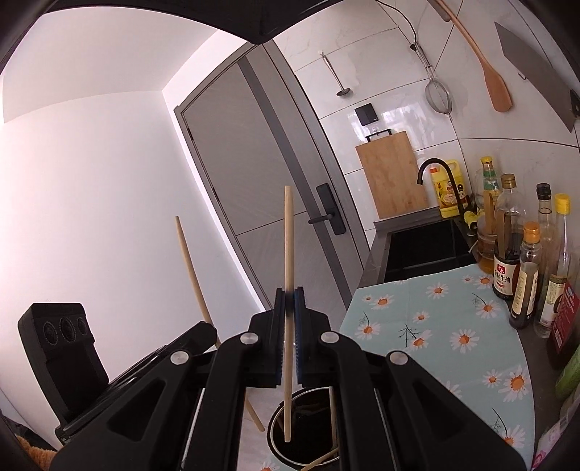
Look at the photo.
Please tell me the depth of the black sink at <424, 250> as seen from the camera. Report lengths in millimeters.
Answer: 874mm.
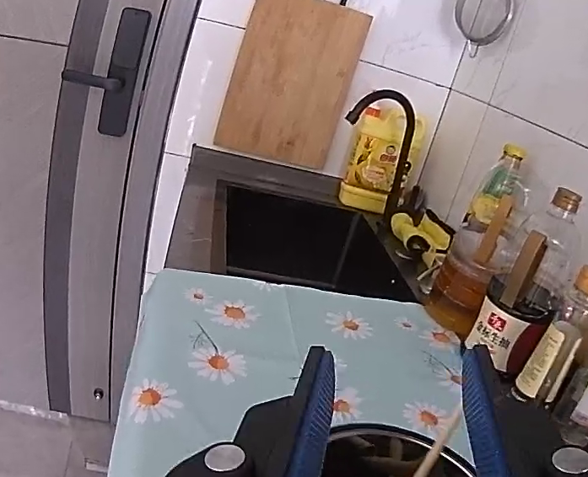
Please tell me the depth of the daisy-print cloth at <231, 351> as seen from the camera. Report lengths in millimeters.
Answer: 565mm.
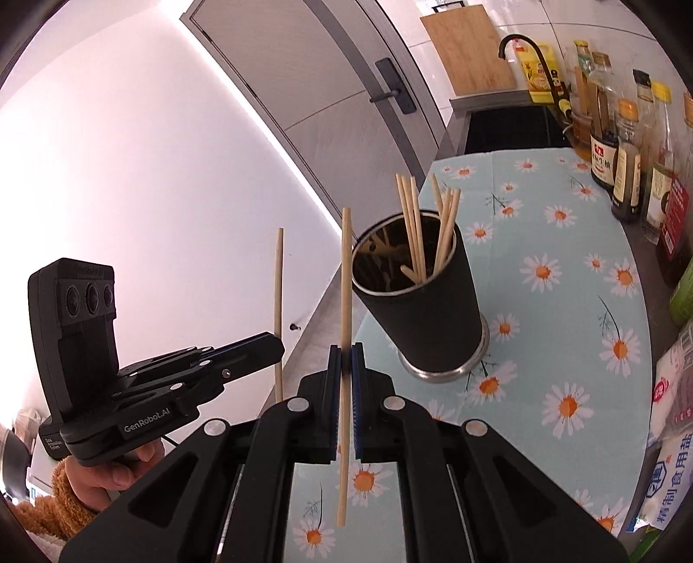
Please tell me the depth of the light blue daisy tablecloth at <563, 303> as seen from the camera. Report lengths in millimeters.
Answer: 248mm.
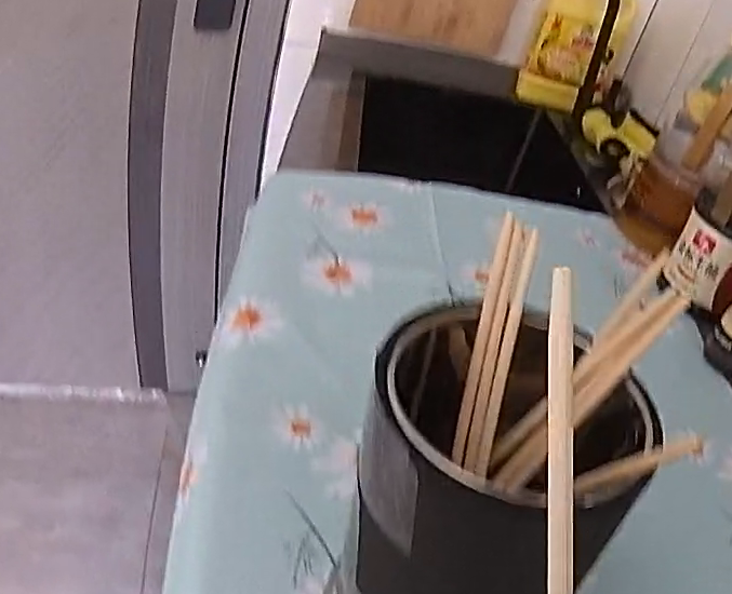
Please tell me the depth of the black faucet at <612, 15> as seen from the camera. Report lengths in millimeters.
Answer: 914mm.
